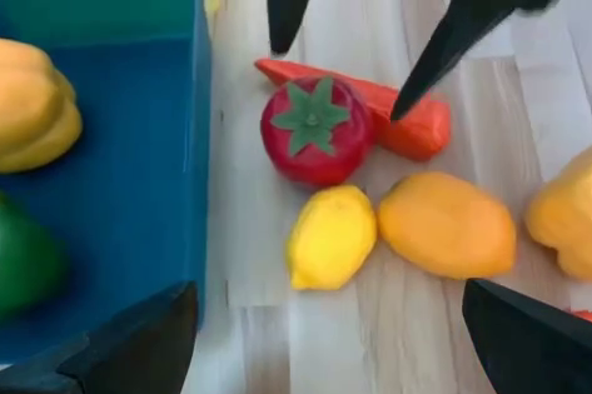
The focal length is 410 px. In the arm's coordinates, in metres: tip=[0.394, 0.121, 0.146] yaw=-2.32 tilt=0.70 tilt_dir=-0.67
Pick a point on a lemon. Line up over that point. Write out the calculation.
Lemon: pixel (333, 235)
Spot straight below the gripper: (328, 342)
Offset right in the image ≈ 0.004 m
Offset up in the image ≈ 0.053 m
Image right, in the arm's axes = (cos(yaw), sin(yaw)) = (cos(-2.32), sin(-2.32)) = (-0.681, -0.732)
Image up, in the arm's axes = (-sin(yaw), cos(yaw)) = (0.732, -0.681)
Move = offset right × image right + offset up × image up = 0.004 × (-0.681, -0.732) + 0.053 × (0.732, -0.681) = (0.036, -0.039) m
New position = tip + move = (0.394, 0.121) + (0.036, -0.039) = (0.430, 0.082) m
Distance to move = √(0.036² + (-0.039)²) = 0.053 m
Already lined up (within 0.02 m)? 0.053 ≥ 0.02, so no
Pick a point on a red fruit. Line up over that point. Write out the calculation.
Red fruit: pixel (317, 125)
Spot straight below the gripper: (328, 342)
Offset right in the image ≈ -0.003 m
Offset up in the image ≈ 0.110 m
Image right, in the arm's axes = (cos(yaw), sin(yaw)) = (cos(-2.32), sin(-2.32)) = (-0.681, -0.732)
Image up, in the arm's axes = (-sin(yaw), cos(yaw)) = (0.732, -0.681)
Move = offset right × image right + offset up × image up = -0.003 × (-0.681, -0.732) + 0.110 × (0.732, -0.681) = (0.083, -0.073) m
New position = tip + move = (0.394, 0.121) + (0.083, -0.073) = (0.477, 0.048) m
Distance to move = √(0.083² + (-0.073)²) = 0.111 m
Already lined up (within 0.02 m)? 0.111 ≥ 0.02, so no
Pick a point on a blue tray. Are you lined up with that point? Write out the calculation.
Blue tray: pixel (117, 198)
Spot straight below the gripper: (328, 342)
Offset right in the image ≈ -0.145 m
Offset up in the image ≈ 0.097 m
Image right, in the arm's axes = (cos(yaw), sin(yaw)) = (cos(-2.32), sin(-2.32)) = (-0.681, -0.732)
Image up, in the arm's axes = (-sin(yaw), cos(yaw)) = (0.732, -0.681)
Move = offset right × image right + offset up × image up = -0.145 × (-0.681, -0.732) + 0.097 × (0.732, -0.681) = (0.170, 0.040) m
New position = tip + move = (0.394, 0.121) + (0.170, 0.040) = (0.564, 0.161) m
Distance to move = √(0.170² + 0.040²) = 0.175 m
Lined up (within 0.02 m)? 0.175 ≥ 0.02, so no
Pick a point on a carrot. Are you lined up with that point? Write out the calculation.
Carrot: pixel (417, 136)
Spot straight below the gripper: (328, 342)
Offset right in the image ≈ 0.060 m
Offset up in the image ≈ 0.124 m
Image right, in the arm's axes = (cos(yaw), sin(yaw)) = (cos(-2.32), sin(-2.32)) = (-0.681, -0.732)
Image up, in the arm's axes = (-sin(yaw), cos(yaw)) = (0.732, -0.681)
Move = offset right × image right + offset up × image up = 0.060 × (-0.681, -0.732) + 0.124 × (0.732, -0.681) = (0.050, -0.128) m
New position = tip + move = (0.394, 0.121) + (0.050, -0.128) = (0.444, -0.007) m
Distance to move = √(0.050² + (-0.128)²) = 0.137 m
Lined up (within 0.02 m)? 0.137 ≥ 0.02, so no
